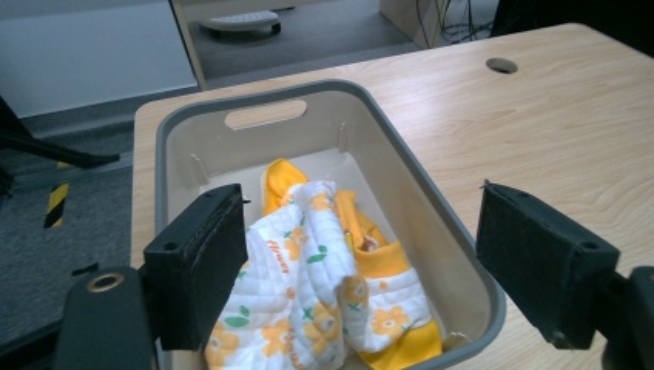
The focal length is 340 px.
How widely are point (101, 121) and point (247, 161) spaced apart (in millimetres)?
1340

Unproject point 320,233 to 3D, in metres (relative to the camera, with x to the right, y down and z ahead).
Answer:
(-0.005, 0.032, 0.221)

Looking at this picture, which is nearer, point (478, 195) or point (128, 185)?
point (478, 195)

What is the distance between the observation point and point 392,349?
9.24 inches

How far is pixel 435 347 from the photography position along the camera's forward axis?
238 mm

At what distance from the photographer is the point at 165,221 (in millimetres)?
230

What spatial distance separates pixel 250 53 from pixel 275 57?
0.138m

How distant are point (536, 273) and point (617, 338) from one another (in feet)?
0.058

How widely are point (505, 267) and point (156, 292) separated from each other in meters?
0.084

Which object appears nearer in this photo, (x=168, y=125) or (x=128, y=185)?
(x=168, y=125)

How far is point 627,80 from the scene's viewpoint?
1.649 feet

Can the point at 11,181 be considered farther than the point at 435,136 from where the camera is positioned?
Yes

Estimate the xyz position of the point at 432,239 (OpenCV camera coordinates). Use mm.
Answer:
(81, 42, 256)

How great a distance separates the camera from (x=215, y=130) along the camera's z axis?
333 millimetres

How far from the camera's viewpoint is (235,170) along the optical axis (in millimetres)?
372

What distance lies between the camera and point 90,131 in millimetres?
1352

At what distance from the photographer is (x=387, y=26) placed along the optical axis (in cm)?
189.2
